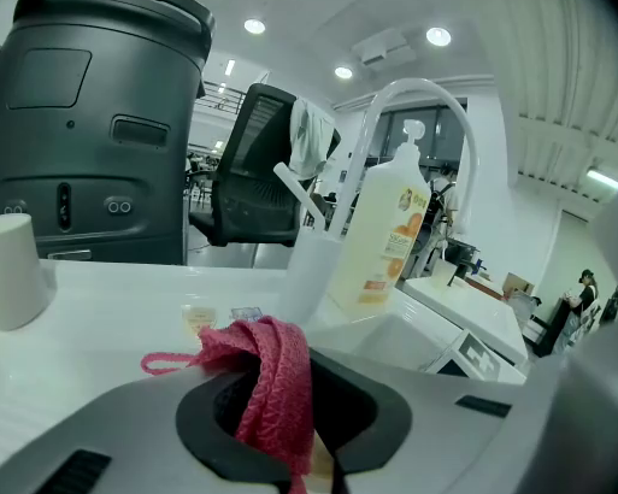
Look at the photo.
(1) Camera-to-cloth @ (269, 380) range? Reply in plain English.
Solution: In this image, the depth of the cloth @ (269, 380) is roughly 0.070 m.
(2) How far is the soap bottle @ (384, 235) from me, looking through this camera? Reply in plain English.
Solution: From the lens, the soap bottle @ (384, 235) is about 0.240 m away.
(3) What is the depth value of the spot at (407, 187)? Reply in plain English.
Solution: The camera's distance to the spot at (407, 187) comes out to 0.229 m.
(4) Could you tell me how far apart the spot at (215, 157) and the cloth @ (269, 380) really are? Reply in plain English.
Solution: distance from the spot at (215, 157) to the cloth @ (269, 380) is roughly 6.026 m
(5) Quick one: depth of the spot at (440, 141)? Reply in plain English.
Solution: The distance between the lens and the spot at (440, 141) is 4.073 m.
(6) What's the range from the camera to the spot at (215, 157)? Reply in plain English.
Solution: From where the picture was taken, the spot at (215, 157) is about 4.702 m away.
(7) Give the range difference of the spot at (441, 322) relative to the spot at (178, 339). Reply in plain English.
Solution: From the camera, the spot at (441, 322) is more distant than the spot at (178, 339) by 0.163 m.
